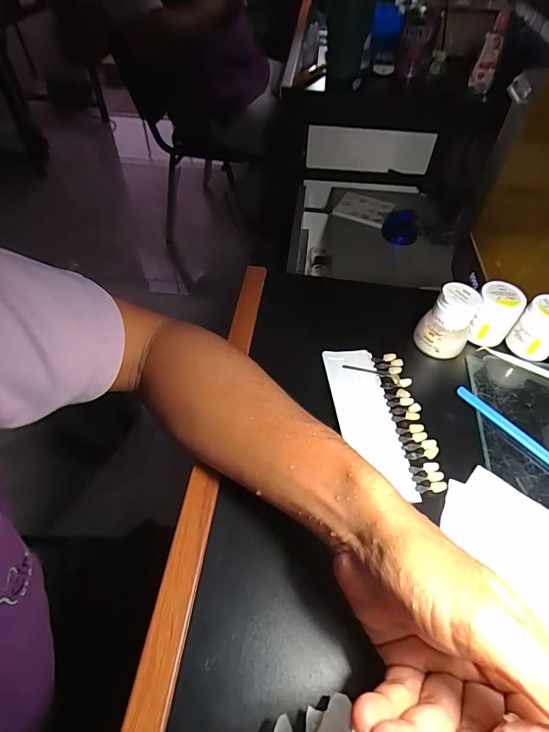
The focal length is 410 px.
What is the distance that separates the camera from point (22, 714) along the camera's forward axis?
0.336 meters

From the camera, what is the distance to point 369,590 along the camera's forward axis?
21.4cm

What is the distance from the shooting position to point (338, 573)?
0.227 meters

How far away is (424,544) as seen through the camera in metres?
0.194

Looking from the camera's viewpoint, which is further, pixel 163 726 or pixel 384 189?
pixel 384 189

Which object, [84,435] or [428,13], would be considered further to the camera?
[84,435]

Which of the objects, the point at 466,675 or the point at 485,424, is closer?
the point at 466,675

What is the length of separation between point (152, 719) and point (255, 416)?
0.596 ft

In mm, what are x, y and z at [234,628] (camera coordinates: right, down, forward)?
(-26, 171, 265)

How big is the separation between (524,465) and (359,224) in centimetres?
69.2

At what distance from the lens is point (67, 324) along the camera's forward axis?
0.269 m

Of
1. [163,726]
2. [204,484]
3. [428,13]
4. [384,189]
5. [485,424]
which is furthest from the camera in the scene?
[384,189]

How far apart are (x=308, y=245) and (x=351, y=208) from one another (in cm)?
16.5

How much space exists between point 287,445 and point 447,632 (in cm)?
12.5

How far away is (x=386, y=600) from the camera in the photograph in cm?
20.9

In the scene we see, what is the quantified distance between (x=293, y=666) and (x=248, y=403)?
0.167 m

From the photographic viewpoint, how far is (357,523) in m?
0.220

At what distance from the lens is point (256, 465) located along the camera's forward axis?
26.7cm

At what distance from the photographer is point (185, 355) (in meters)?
0.306

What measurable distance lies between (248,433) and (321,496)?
6.4 cm

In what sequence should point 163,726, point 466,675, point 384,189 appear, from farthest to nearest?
point 384,189
point 163,726
point 466,675

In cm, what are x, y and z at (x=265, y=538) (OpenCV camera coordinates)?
(-0.7, 12.8, 30.1)

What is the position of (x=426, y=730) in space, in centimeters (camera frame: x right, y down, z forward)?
(6.5, 15.6, 17.4)
